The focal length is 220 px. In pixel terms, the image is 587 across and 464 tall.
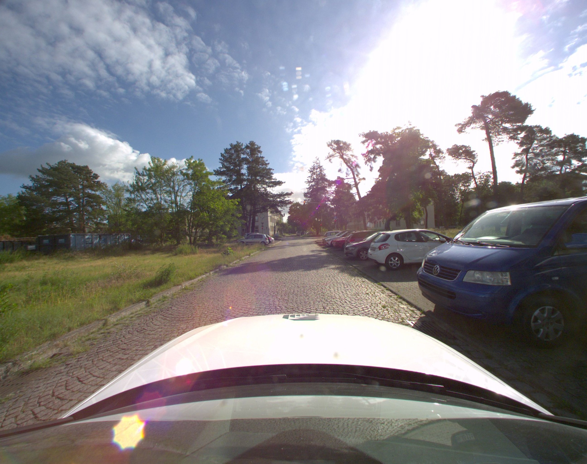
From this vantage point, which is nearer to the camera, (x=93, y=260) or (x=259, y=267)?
(x=259, y=267)

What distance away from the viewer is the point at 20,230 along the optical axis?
41.0m

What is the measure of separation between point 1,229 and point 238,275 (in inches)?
2872

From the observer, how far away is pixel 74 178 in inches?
1827

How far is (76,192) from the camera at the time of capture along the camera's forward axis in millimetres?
46208

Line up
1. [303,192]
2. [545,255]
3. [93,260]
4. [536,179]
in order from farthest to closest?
[303,192] > [536,179] > [93,260] > [545,255]

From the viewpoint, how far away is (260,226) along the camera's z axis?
7517 centimetres

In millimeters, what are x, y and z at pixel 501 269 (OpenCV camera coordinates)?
(2706, 511, 2909)

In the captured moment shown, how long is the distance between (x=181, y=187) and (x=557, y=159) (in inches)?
2596

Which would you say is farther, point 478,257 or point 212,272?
point 212,272

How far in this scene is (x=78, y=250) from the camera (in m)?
16.6

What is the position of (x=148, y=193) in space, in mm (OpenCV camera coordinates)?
(-15329, -3779, 22524)

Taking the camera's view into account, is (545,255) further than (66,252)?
No

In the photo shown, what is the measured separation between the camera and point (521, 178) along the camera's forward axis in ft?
161

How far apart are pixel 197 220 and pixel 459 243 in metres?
26.3

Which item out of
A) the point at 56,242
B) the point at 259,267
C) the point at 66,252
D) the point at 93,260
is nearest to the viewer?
the point at 259,267

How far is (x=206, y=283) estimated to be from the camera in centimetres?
736

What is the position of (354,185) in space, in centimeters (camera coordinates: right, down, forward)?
(1118, -882, 4307)

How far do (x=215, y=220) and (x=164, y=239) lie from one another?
5.19m

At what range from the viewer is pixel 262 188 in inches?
1917

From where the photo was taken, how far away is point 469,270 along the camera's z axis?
10.6ft

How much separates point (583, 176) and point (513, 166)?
1040 cm

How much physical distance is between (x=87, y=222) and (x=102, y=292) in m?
59.2
